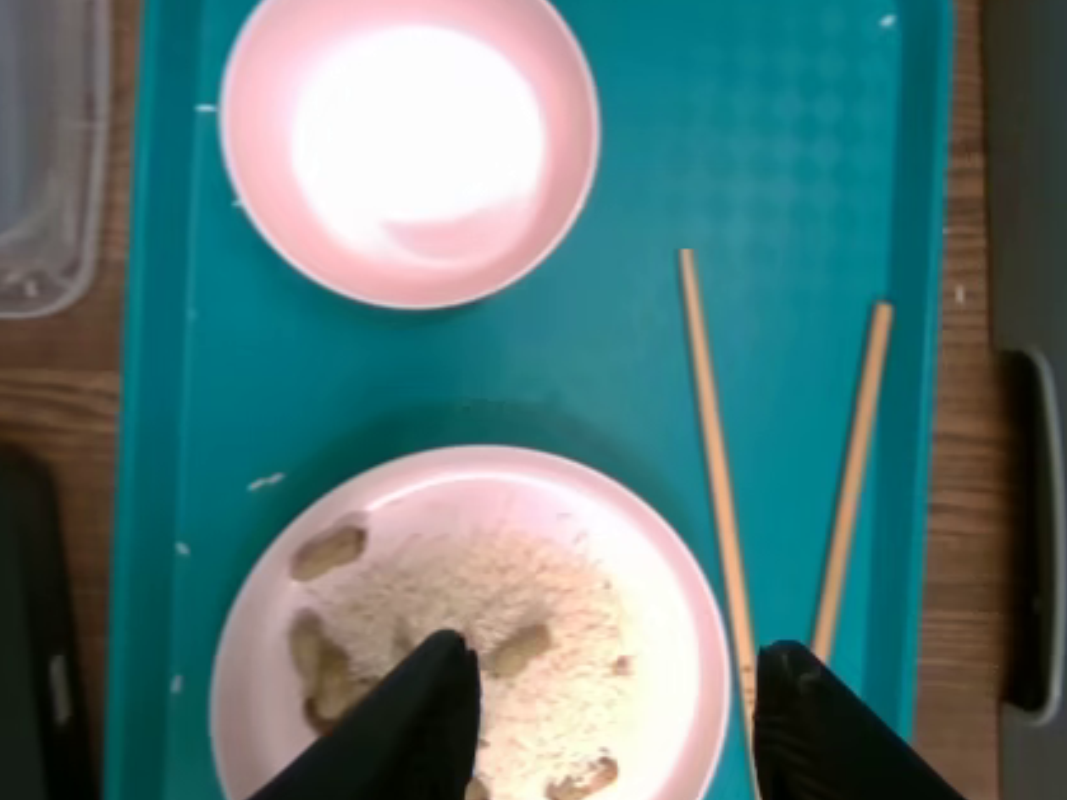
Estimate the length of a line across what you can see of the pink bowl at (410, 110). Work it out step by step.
Physical size ≈ 11.9 cm
Edges: (222, 124), (598, 124)
Size in pixels = 598 - 222 = 376 px
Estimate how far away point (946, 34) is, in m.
0.331
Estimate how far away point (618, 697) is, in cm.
31.9
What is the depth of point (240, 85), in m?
0.259
